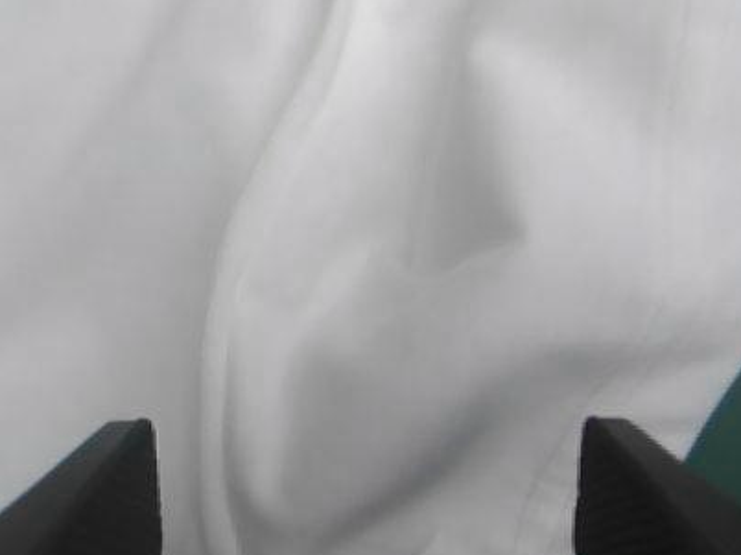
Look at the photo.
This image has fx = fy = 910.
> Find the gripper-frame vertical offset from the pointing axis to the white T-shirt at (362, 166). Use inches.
up: 1
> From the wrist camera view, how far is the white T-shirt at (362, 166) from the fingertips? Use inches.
3
